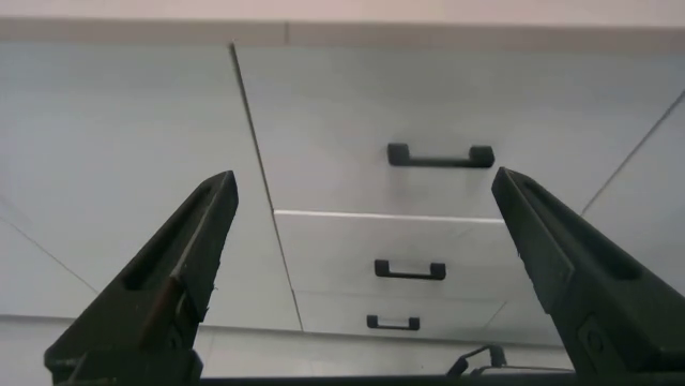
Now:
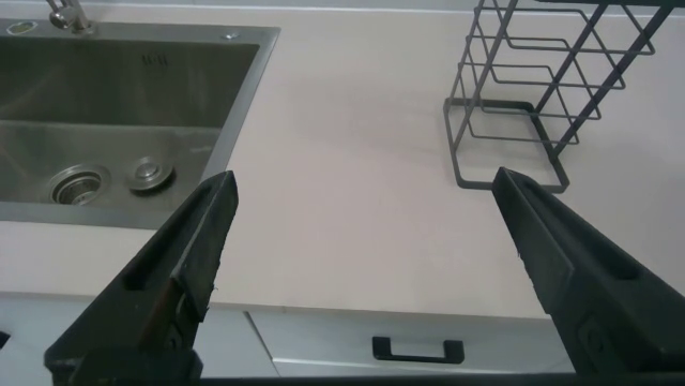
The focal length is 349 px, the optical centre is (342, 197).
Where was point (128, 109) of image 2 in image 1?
out of view
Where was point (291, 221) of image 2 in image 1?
out of view
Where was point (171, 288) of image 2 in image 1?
on the gripper
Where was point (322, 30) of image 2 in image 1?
out of view
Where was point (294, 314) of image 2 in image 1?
[299, 31]
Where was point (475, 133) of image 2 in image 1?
out of view
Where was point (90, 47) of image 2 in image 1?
out of view
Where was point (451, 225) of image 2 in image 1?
out of view
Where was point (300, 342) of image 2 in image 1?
[303, 155]
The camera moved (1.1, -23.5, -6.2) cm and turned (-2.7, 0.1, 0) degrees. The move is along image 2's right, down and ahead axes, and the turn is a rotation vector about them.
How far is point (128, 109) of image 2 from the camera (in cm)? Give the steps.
In image 1: out of view, so can't triangulate
Depth by eye ≈ 69.1 cm
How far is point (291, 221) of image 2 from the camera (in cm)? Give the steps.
In image 1: out of view, so can't triangulate
Depth by eye ≈ 35.5 cm
